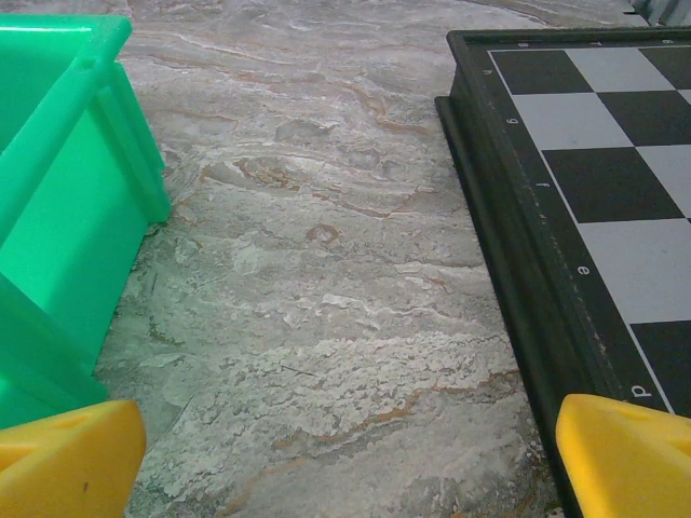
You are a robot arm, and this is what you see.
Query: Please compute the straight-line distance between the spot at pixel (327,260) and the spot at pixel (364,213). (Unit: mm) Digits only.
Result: 33
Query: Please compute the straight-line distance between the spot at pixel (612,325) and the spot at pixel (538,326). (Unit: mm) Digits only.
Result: 28
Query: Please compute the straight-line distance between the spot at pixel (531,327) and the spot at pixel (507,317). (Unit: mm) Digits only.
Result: 15
